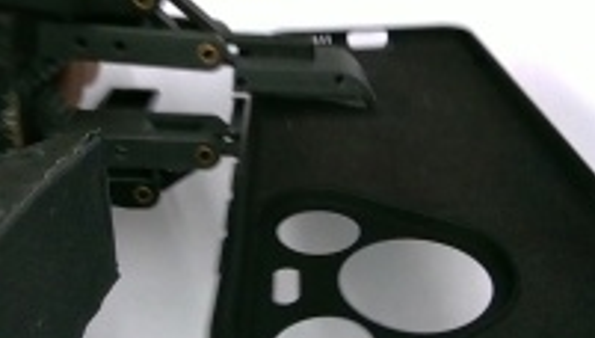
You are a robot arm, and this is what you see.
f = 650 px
Question: How long would a straight line from the case at pixel <483, 206> to the spot at <173, 149> be?
Answer: Around 0.097 m.

Question: Is it the case that the spot at <377, 57> is closer to the camera than the case at pixel <483, 206>? (Y/N)
Answer: N.

Question: Give the depth of the spot at <291, 105> relative to the camera.
Answer: Around 0.192 m.

Question: Kindly provide the distance between the spot at <4, 300> and the spot at <291, 105>.
Answer: Around 0.130 m.

